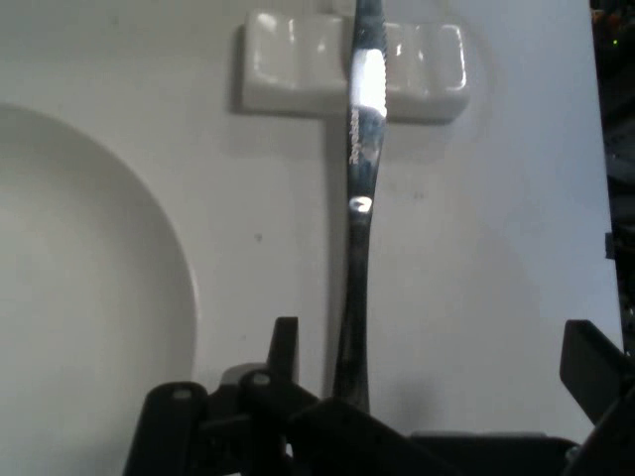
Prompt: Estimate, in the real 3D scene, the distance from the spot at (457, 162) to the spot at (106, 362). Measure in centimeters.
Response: 17.9cm

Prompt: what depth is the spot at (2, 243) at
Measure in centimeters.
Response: 24.0cm

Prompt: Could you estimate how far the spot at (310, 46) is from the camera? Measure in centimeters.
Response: 26.8cm

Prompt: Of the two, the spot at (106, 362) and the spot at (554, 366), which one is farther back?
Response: the spot at (554, 366)

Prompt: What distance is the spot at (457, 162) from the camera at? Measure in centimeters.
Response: 28.7cm

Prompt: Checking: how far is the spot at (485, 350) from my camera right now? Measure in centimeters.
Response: 26.9cm

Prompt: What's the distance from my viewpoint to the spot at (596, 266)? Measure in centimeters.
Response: 28.7cm

